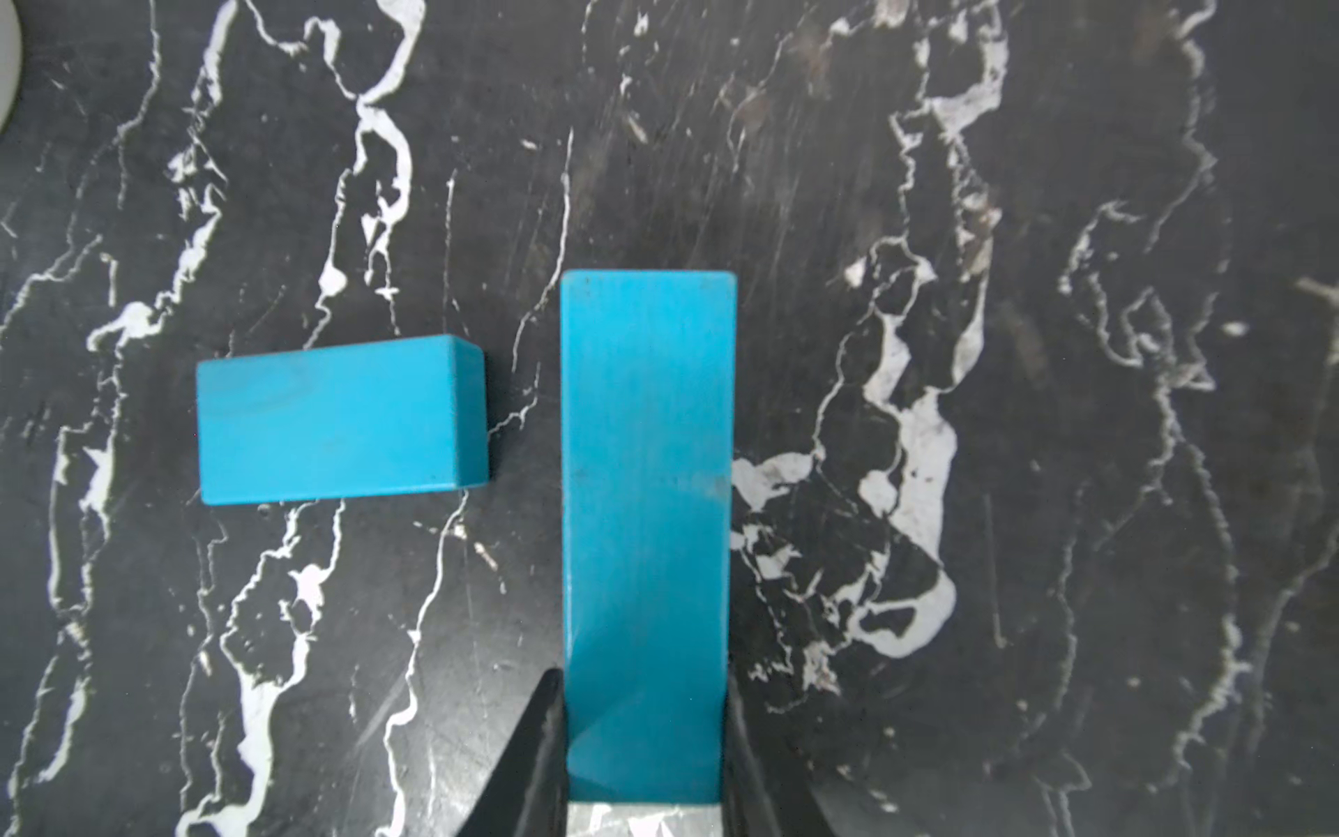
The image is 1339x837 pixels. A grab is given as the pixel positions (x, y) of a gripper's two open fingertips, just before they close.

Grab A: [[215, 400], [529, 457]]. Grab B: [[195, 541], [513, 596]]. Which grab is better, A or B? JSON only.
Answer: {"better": "A", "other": "misses"}

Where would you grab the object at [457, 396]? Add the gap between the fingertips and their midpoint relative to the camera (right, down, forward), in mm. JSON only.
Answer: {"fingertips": [[362, 306], [368, 550]], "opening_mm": 51, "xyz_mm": [-64, 0, 105]}

